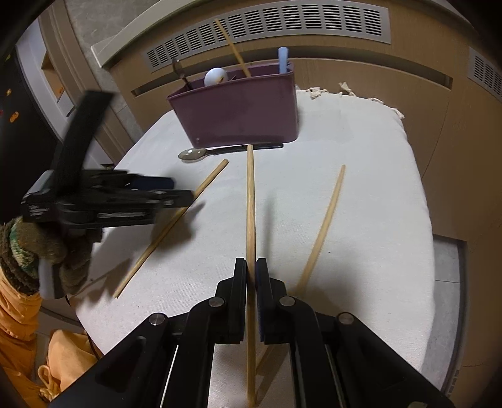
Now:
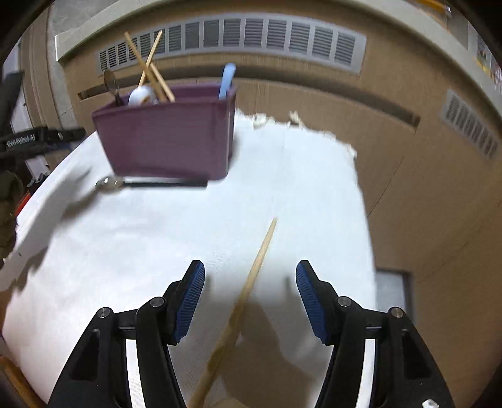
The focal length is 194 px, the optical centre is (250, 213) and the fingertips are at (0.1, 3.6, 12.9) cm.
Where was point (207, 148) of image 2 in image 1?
[279, 115]
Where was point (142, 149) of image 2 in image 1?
[220, 121]
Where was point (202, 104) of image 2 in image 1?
[271, 78]
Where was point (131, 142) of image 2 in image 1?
[209, 117]
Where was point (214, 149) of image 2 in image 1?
[285, 115]
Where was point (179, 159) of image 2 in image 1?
[256, 126]
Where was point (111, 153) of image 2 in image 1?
[190, 128]
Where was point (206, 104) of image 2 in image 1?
[274, 77]
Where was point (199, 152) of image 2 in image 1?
[273, 119]
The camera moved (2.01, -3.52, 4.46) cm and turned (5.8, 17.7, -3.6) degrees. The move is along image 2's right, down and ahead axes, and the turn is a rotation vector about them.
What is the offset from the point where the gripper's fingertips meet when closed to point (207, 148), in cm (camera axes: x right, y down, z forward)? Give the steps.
In image 1: (279, 115)
Lens distortion: too large to triangulate
Depth by eye: about 20.9 cm
Right of the camera: about -4.8 cm
Down from the camera: about -7.4 cm
Offset = (right, down, depth) - fingertips = (-4.8, -7.4, 20.9) - (0.1, 3.6, 12.9) = (-4.9, -11.0, 8.0) cm
Between the fingers? no
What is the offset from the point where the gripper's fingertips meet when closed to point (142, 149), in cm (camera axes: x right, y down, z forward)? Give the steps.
In image 1: (220, 121)
Lens distortion: too large to triangulate
Depth by eye: about 20.9 cm
Right of the camera: about -13.6 cm
Down from the camera: about -8.2 cm
Offset = (right, down, depth) - fingertips = (-13.6, -8.2, 20.9) - (0.1, 3.6, 12.9) = (-13.7, -11.8, 8.0) cm
Between the fingers? no
